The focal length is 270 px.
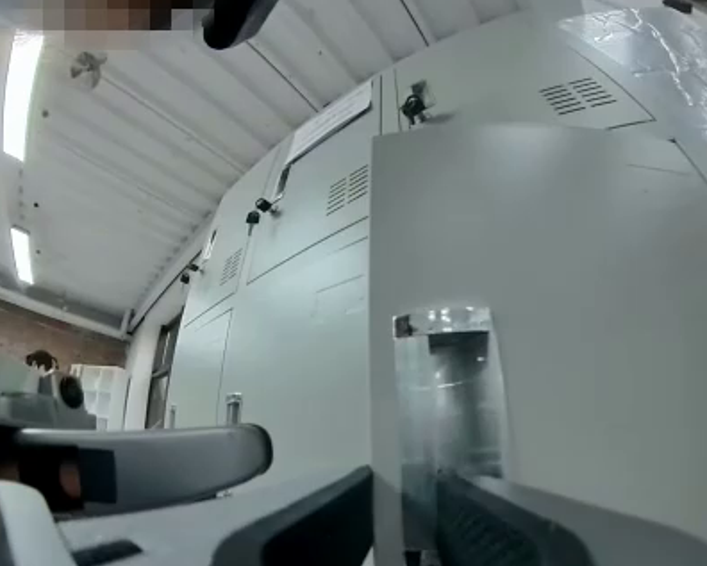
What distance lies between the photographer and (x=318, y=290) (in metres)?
0.30

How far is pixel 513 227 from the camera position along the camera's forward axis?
0.12 meters

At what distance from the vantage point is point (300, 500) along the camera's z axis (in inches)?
2.65

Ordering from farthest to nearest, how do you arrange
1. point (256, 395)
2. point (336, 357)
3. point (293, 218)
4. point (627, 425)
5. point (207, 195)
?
1. point (207, 195)
2. point (293, 218)
3. point (256, 395)
4. point (336, 357)
5. point (627, 425)

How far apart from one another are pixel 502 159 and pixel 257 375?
326mm

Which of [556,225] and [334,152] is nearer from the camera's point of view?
[556,225]

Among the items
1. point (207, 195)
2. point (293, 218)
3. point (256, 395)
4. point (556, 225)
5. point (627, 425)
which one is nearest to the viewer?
point (627, 425)

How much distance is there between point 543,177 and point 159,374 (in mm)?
3995

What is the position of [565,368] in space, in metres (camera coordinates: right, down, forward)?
(0.092, 0.035, 0.091)

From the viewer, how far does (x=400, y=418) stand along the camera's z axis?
0.10m

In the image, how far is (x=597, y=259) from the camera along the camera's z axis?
0.10 meters

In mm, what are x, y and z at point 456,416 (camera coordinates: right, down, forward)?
(41, 55, 96)

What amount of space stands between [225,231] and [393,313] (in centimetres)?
62.8

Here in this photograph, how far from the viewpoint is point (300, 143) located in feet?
1.87

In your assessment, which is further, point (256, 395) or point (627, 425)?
point (256, 395)

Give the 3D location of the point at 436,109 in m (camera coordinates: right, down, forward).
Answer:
(0.098, -0.233, 0.327)

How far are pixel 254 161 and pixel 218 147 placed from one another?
0.26 metres

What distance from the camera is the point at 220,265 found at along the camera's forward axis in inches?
22.53

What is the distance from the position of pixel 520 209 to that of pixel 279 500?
16.9cm

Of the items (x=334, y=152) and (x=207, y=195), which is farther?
(x=207, y=195)

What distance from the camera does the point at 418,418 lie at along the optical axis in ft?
0.33

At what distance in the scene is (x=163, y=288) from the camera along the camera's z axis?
114.15 inches

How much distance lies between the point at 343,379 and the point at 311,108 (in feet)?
5.87
